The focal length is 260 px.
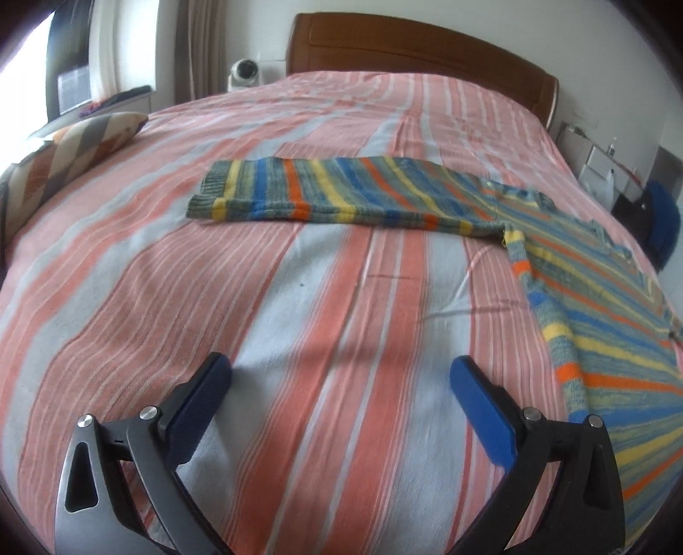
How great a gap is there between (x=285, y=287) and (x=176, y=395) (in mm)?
69

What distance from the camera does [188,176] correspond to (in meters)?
0.195

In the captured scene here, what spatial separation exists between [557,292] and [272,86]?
1.200 m

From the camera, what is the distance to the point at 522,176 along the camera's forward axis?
37.3 cm

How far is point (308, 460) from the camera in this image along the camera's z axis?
0.071 meters

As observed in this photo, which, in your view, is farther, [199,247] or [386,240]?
[386,240]

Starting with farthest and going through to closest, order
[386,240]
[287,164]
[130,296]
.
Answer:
[287,164] > [386,240] > [130,296]

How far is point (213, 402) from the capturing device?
0.076 meters

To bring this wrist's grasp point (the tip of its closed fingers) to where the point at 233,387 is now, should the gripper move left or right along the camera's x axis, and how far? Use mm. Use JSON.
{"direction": "left", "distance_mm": 39}

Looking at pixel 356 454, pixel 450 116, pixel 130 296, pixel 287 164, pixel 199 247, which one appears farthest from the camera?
pixel 450 116

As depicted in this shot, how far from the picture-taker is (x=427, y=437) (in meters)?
0.079

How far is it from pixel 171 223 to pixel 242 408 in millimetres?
131

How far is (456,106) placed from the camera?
0.976 m

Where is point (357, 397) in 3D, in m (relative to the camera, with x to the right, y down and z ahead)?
(0.007, 0.041, 0.089)

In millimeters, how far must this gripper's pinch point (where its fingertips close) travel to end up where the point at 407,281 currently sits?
50

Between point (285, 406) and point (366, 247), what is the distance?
0.096 meters

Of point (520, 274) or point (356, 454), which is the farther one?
point (520, 274)

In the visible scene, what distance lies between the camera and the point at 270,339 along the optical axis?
0.331 feet

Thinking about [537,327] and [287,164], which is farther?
[287,164]

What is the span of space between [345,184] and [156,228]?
0.477 feet

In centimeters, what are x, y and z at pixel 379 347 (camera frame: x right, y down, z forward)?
(1.6, 2.6, 10.4)

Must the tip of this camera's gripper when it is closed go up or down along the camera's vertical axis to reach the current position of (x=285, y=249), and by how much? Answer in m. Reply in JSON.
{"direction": "up", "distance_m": 0.053}

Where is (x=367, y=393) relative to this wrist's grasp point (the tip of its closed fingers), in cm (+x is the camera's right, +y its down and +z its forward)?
(1.0, 0.5, -4.1)

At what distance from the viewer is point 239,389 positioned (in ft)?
0.278

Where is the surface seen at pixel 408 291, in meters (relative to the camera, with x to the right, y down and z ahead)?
(0.034, 0.004, 0.128)

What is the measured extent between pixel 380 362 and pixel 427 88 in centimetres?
146.2

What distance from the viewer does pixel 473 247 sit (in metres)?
0.166
